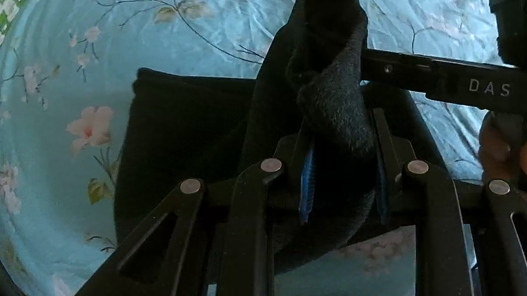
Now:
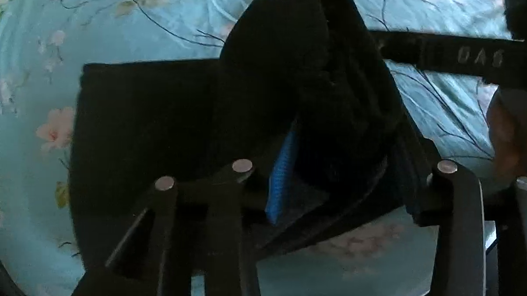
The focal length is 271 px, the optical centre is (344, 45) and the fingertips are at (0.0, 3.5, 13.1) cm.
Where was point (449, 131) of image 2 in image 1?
[463, 157]
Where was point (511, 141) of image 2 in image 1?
[504, 162]
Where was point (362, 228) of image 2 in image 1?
[385, 235]
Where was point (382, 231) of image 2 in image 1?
[401, 238]
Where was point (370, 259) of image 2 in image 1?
[389, 262]
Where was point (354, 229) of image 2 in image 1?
[378, 235]
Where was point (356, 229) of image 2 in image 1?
[380, 236]
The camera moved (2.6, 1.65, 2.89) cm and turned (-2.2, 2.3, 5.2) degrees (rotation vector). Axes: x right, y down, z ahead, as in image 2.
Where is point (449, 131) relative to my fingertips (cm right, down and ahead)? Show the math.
Match in image 1: (463, 157)
Lens distortion: too large to triangulate
Depth by eye ~ 20.1 cm
Right of the camera ~ 8.6 cm
Down from the camera ~ 7.0 cm
Offset = (right, down, depth) - fingertips = (8.6, 7.0, 20.1) - (0.0, 3.5, 13.1) = (8.6, 3.5, 7.0) cm
Would the fingertips close on that exact spot? no
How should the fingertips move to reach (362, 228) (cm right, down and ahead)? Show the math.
Match in image 1: (385, 235)
Lens distortion: too large to triangulate
Depth by eye ~ 15.2 cm
Right of the camera ~ 1.2 cm
Down from the camera ~ 12.3 cm
Offset = (right, down, depth) - fingertips = (1.2, 12.3, 15.2) - (0.0, 3.5, 13.1) = (1.2, 8.8, 2.1) cm
Would the fingertips close on that exact spot? no
